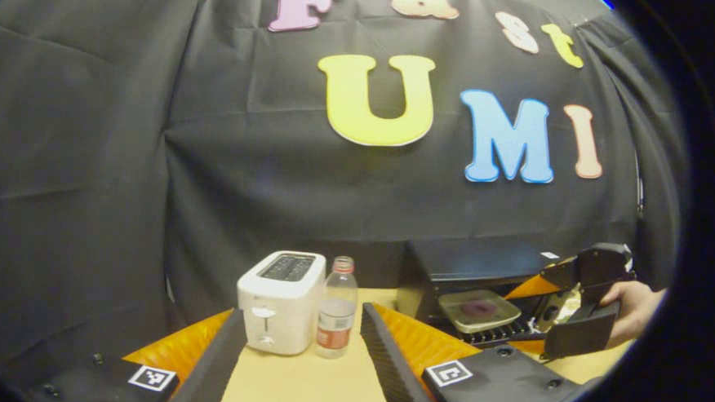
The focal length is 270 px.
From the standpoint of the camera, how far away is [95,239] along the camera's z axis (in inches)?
15.72

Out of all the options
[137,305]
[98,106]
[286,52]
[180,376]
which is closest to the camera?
[180,376]

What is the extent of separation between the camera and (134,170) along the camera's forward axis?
1.726 feet

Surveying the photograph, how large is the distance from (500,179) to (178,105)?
43.16 inches

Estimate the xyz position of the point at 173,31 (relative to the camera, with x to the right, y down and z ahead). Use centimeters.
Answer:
(-61.5, -72.0, 57.4)

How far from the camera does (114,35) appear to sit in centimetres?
35.4

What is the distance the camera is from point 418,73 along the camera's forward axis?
27.81 inches

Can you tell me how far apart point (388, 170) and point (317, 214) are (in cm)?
24.8

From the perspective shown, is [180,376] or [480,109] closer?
[180,376]

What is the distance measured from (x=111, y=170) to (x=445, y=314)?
859 millimetres

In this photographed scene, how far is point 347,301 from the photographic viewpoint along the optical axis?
41.4 centimetres

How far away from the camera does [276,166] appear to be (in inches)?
28.33

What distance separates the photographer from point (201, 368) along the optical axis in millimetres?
67

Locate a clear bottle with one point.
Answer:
[337, 309]

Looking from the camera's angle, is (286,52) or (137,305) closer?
(137,305)

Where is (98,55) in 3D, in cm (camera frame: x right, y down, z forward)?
(-67.5, -47.8, 32.7)

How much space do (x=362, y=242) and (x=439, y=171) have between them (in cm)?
32.3

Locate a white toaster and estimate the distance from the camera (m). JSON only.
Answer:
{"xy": [281, 301], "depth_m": 0.392}

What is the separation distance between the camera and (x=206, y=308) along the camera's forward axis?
76.8cm
